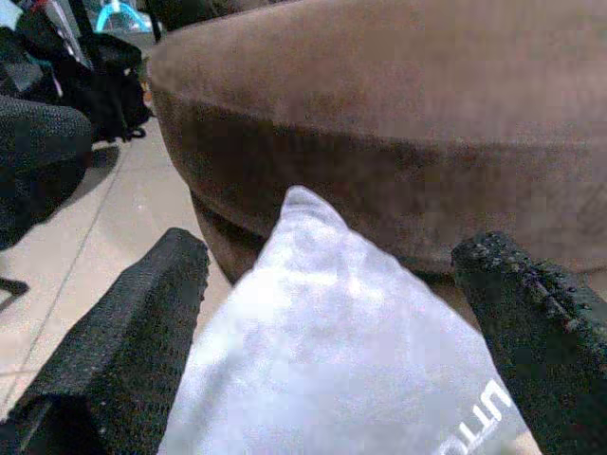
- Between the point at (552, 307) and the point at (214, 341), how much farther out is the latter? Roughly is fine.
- 10 inches
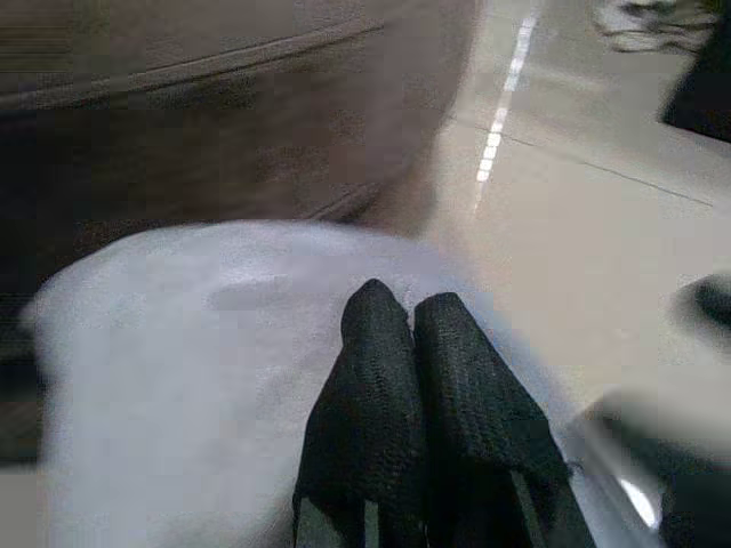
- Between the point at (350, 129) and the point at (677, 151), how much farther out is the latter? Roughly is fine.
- 23 inches
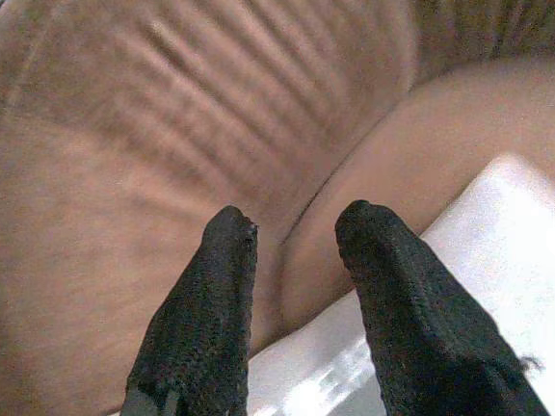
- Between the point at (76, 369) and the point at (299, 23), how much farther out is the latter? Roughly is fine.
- 6 inches
